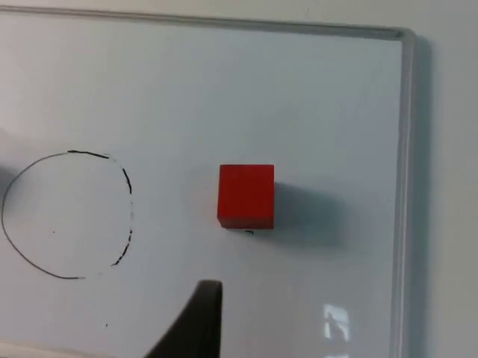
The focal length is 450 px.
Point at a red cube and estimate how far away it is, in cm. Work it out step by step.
Location: (246, 184)
Endpoints: (218, 196), (273, 196)
Apparent span = 273 − 218 = 55 px
Physical span ≈ 4.8 cm
Distance = focal length × physical span ÷ apparent span = 450 × 4.8 ÷ 55 = 39.3 cm
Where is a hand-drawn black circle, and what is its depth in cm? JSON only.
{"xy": [105, 156], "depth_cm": 47.4}
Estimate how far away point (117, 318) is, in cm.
42.6
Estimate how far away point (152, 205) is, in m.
0.452
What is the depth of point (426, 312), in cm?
40.4
